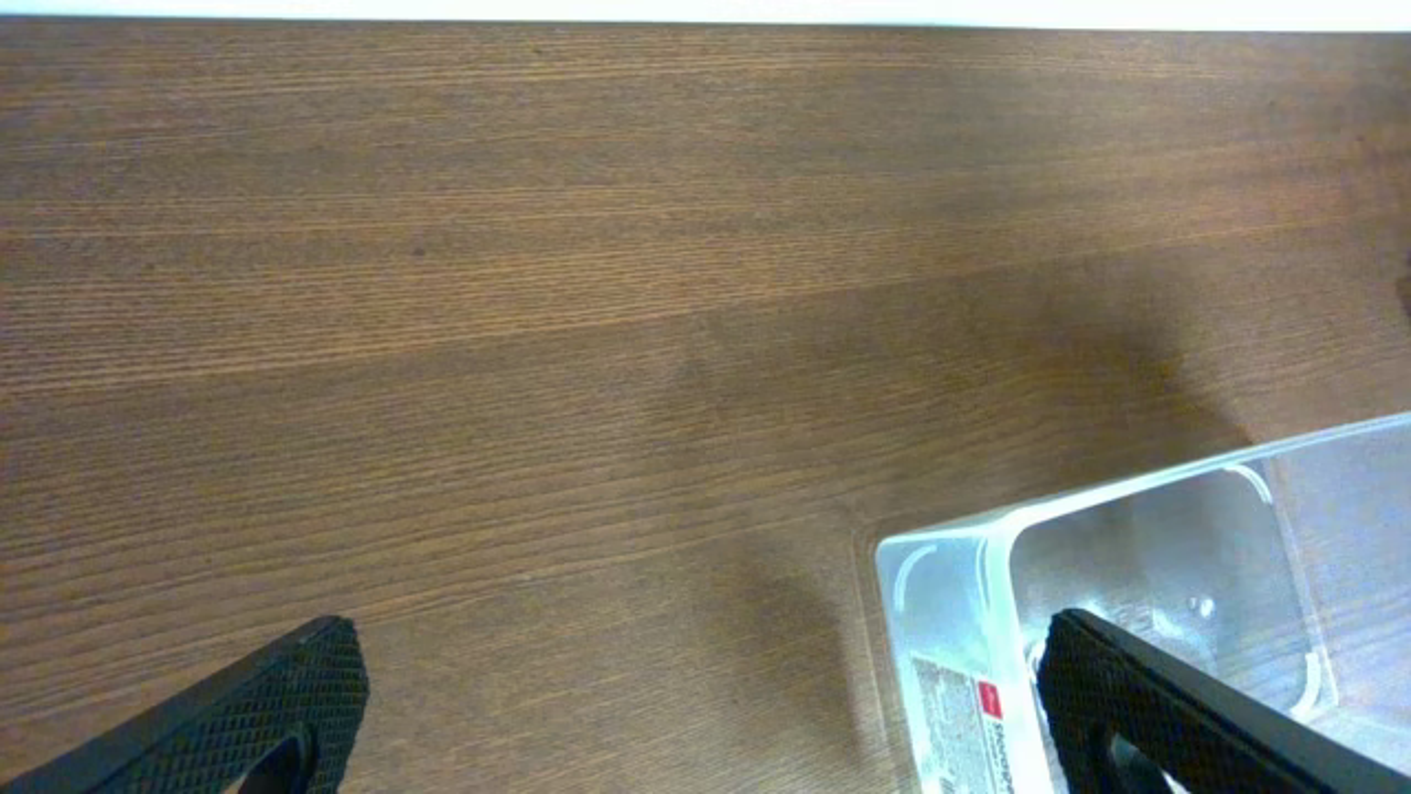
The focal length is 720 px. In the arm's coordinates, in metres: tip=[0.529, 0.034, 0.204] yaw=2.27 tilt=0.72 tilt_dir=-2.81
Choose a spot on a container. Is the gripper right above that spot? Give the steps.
Container: at (1147, 596)
Going straight down, the gripper lands at: (547, 578)
Gap right in the image ~ 0.326 m
Gap up in the image ~ -0.010 m
Image right, in the arm's axes = (cos(yaw), sin(yaw)) = (cos(2.27), sin(2.27)) = (-0.644, 0.765)
Image up, in the arm's axes = (-sin(yaw), cos(yaw)) = (-0.765, -0.644)
Move = gap right * image right + gap up * image up = 0.326 * (-0.644, 0.765) + (-0.010) * (-0.765, -0.644) = (-0.202, 0.256) m
Target = tip + move = (0.529, 0.034) + (-0.202, 0.256) = (0.327, 0.290) m
Length of the move = sqrt((-0.202)**2 + 0.256**2) = 0.326 m
Lined up (within 0.02 m)? 0.326 >= 0.02, so no
